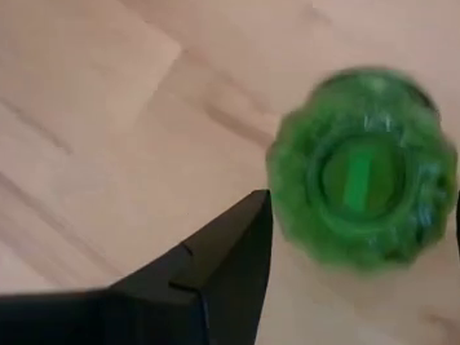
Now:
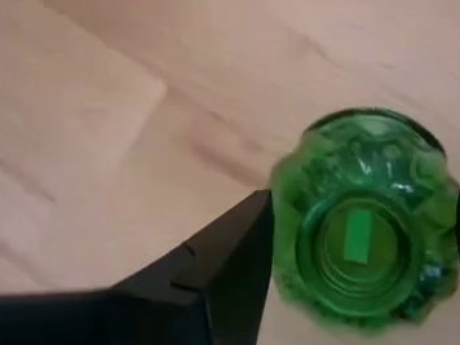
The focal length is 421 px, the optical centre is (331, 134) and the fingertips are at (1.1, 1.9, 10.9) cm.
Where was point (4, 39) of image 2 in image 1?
out of view
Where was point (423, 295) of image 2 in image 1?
[415, 238]
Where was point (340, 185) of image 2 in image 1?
[345, 131]
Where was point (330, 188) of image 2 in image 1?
[336, 132]
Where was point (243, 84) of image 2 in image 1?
[255, 50]
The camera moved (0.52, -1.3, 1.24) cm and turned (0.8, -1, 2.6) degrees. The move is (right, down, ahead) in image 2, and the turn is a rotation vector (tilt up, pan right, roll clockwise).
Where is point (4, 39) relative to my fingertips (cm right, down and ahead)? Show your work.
Match in image 1: out of view, so can't triangulate
Depth ≈ 19.6 cm
Right of the camera ≈ -15.4 cm
Down from the camera ≈ -4.5 cm
Offset = (right, down, depth) - fingertips = (-15.4, -4.5, 19.6) - (1.1, 1.9, 10.9) = (-16.5, -6.4, 8.7) cm
Between the fingers? no
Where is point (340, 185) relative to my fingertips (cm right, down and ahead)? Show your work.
Match in image 1: (345, 131)
Lens distortion: small
Corrected for the turn = (345, 131) rotated by (-0.8, 1, -2.6) degrees = (352, 136)
Shift in y = 136 - 185 = -49 px
Pixels from centre = 136 - 134 = 2 px
Depth = (focal length · move down - pixels from centre · move ahead) / shift = (421 · (-1.3) - 2 · 1.24) / (-49) = (-547.3 - 2.48) / (-49) = -549.78 / (-49) = 11.2 cm
Right of the camera = (x - centre x) · depth / focal length = (340 - 331) · 11.2 / 421 = 0.2 cm
Down from the camera = (y - centre y) · depth / focal length = (185 - 134) · 11.2 / 421 = 1.4 cm
Offset = (right, down, depth) - fingertips = (0.2, 1.4, 11.2) - (1.1, 1.9, 10.9) = (-0.9, -0.5, 0.3) cm
Between the fingers? yes
